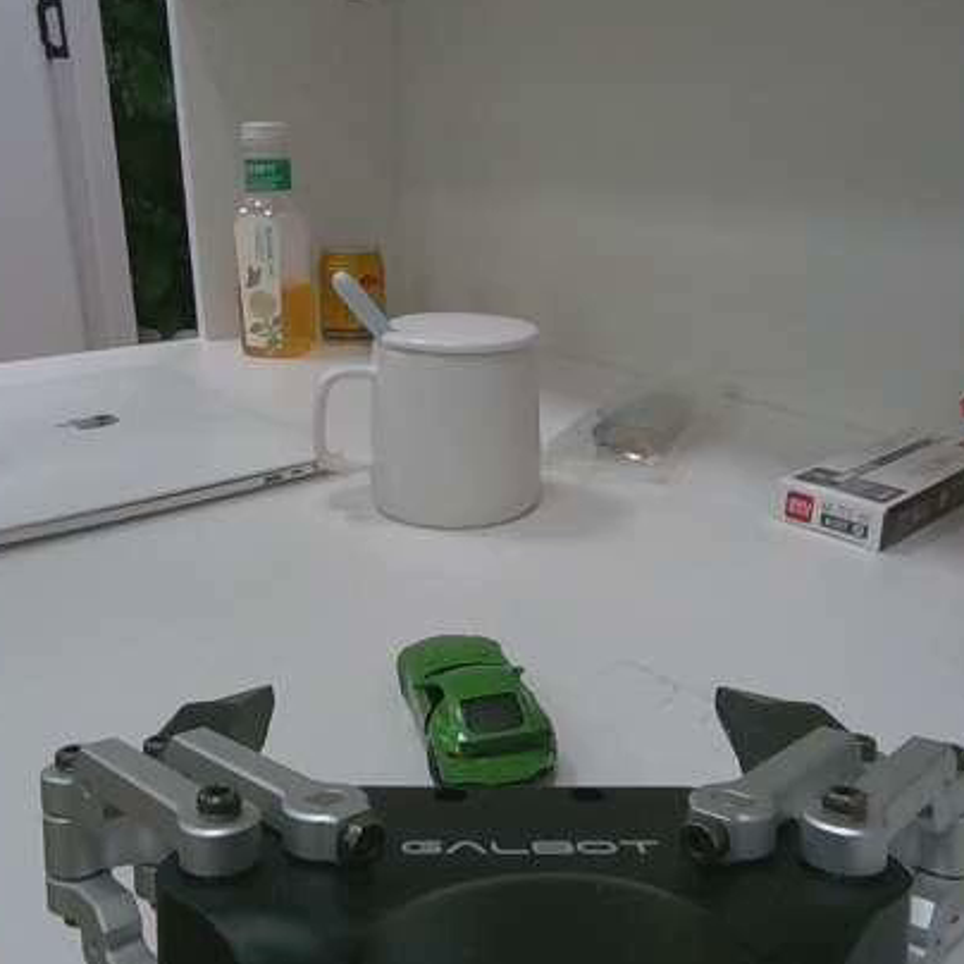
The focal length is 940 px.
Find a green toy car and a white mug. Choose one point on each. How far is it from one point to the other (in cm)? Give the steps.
Green toy car: pixel (487, 728), depth ≈ 28.0 cm
White mug: pixel (454, 375), depth ≈ 45.5 cm
Difference in the image plane ≈ 12.8 cm
Depth difference = 45.5 − 28.0 = 17.5 cm
Total distance = √(difference in the image plane² + depth difference²) = √(12.8² + 17.5²) = 21.7 cm
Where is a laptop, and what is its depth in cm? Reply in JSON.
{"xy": [41, 459], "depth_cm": 55.3}
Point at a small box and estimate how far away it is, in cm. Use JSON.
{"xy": [879, 495], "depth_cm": 45.8}
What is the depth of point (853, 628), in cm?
37.9
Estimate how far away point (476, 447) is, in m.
0.47
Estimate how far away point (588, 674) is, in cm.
34.9
